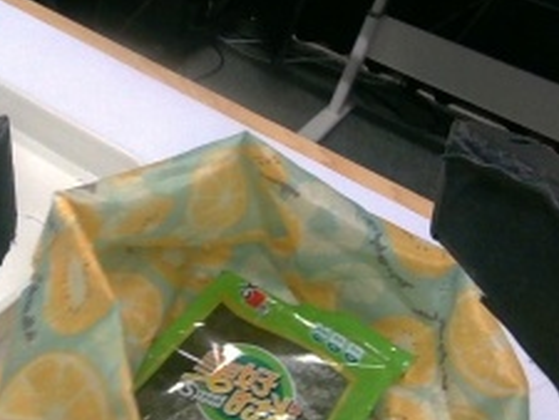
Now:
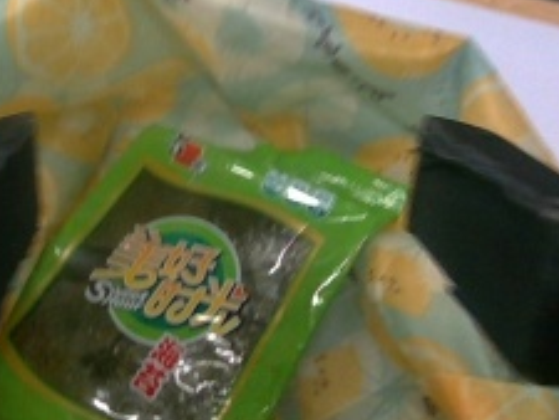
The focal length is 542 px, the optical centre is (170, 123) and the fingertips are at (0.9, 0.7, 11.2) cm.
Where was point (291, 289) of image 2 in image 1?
[333, 412]
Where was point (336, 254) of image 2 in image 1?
[367, 393]
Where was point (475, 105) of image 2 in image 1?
[465, 303]
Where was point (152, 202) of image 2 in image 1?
[227, 329]
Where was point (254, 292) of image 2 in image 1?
[305, 409]
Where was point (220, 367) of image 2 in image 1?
out of view
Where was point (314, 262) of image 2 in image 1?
[349, 395]
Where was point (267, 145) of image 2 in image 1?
[307, 303]
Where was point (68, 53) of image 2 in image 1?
[211, 213]
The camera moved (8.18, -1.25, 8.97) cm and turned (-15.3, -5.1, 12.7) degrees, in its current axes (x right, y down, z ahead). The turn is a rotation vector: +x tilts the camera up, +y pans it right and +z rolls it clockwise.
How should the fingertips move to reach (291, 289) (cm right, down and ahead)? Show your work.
Same point in image 1: (333, 412)
Lens distortion: small
With the camera's turn undone = (333, 412) rotated by (15.3, 5.1, -12.7) degrees = (411, 209)
Shift in x = 411 - 291 = 120 px
Pixels from centre = 411 - 170 = 241 px
Depth = (focal length * move right - pixels from centre * move ahead) / shift = (542 * 8.18 - 241 * 8.97) / 120 = (4433.56 - 2161.77) / 120 = 2271.79 / 120 = 18.9 cm
Right of the camera = (x - centre x) * depth / focal length = (291 - 170) * 18.9 / 542 = 4.2 cm
Down from the camera = (y - centre y) * depth / focal length = (289 - 123) * 18.9 / 542 = 5.8 cm
Offset = (right, down, depth) - fingertips = (4.2, 5.8, 18.9) - (0.9, 0.7, 11.2) = (3.3, 5.1, 7.7) cm
Between the fingers? no
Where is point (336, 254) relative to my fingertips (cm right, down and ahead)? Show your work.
Same point in image 1: (367, 393)
Lens distortion: small
With the camera's turn undone = (367, 393) rotated by (15.3, 5.1, -12.7) degrees = (443, 187)
Shift in x = 443 - 336 = 107 px
Pixels from centre = 443 - 170 = 273 px
Depth = (focal length * move right - pixels from centre * move ahead) / shift = (542 * 8.18 - 273 * 8.97) / 107 = (4433.56 - 2448.81) / 107 = 1984.75 / 107 = 18.5 cm
Right of the camera = (x - centre x) * depth / focal length = (336 - 170) * 18.5 / 542 = 5.7 cm
Down from the camera = (y - centre y) * depth / focal length = (254 - 123) * 18.5 / 542 = 4.5 cm
Offset = (right, down, depth) - fingertips = (5.7, 4.5, 18.5) - (0.9, 0.7, 11.2) = (4.8, 3.8, 7.3) cm
Between the fingers? no
